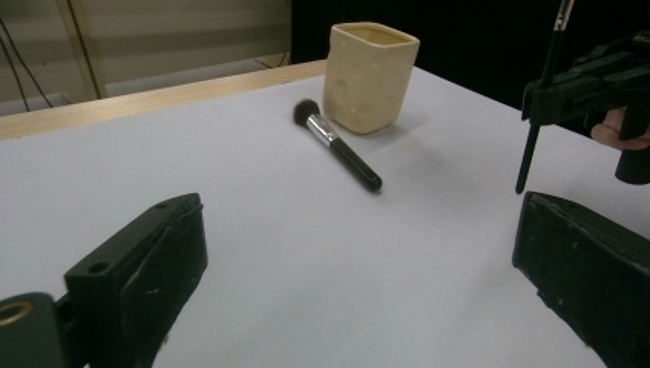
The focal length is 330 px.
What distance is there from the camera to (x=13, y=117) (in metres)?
0.377

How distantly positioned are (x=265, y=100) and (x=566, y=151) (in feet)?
1.358

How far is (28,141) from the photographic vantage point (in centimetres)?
31.2

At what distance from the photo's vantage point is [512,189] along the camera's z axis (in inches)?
14.26

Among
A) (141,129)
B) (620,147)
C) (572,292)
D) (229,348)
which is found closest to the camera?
(572,292)

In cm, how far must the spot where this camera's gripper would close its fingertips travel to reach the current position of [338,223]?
17.4

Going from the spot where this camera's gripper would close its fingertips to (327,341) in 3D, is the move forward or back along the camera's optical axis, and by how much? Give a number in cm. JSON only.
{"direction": "forward", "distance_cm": 9.1}

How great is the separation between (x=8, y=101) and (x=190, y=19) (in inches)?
28.68

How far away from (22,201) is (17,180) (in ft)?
0.098

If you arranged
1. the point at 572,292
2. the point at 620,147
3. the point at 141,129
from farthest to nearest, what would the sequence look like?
the point at 141,129 > the point at 620,147 > the point at 572,292

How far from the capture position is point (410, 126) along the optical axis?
446 millimetres

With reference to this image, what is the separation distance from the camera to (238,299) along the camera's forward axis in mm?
217

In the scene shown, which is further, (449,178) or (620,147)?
(449,178)

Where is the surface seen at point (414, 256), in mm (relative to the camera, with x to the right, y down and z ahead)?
(72, 58, 267)

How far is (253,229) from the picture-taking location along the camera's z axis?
0.267m

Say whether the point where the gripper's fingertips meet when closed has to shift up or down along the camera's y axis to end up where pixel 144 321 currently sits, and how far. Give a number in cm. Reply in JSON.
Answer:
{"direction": "down", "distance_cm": 1.9}

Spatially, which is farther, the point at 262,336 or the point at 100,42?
the point at 100,42

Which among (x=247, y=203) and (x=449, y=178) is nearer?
(x=247, y=203)

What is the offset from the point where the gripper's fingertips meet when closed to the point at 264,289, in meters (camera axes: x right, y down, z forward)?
(-0.051, 0.064, 0.113)

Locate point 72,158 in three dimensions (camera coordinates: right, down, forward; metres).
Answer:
(-0.232, -0.024, 0.303)

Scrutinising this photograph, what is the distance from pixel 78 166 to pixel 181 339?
202mm

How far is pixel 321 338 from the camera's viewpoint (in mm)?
205

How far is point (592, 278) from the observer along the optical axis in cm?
6.6

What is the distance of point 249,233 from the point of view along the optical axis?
0.262m

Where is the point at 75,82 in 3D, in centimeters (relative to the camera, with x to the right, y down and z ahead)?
(-94.9, -38.9, 125.4)

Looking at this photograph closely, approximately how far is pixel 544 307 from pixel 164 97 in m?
0.486

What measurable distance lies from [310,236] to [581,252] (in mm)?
212
